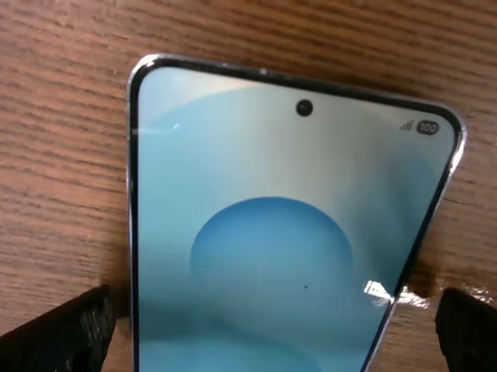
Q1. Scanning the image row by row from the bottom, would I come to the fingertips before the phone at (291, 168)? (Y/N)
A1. Y

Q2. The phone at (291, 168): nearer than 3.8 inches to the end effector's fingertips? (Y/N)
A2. Y

